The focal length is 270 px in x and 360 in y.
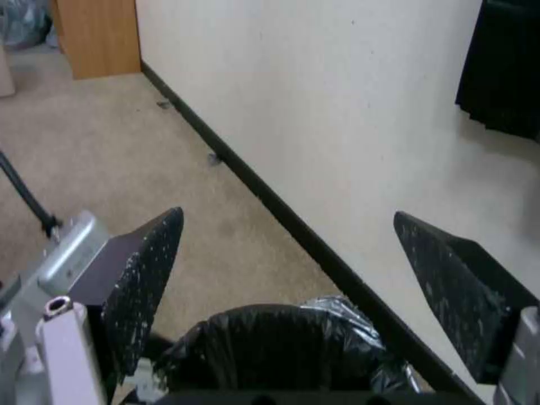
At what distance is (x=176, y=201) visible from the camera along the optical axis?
0.798 m

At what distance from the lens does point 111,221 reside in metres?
0.747

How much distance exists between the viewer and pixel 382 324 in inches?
23.23
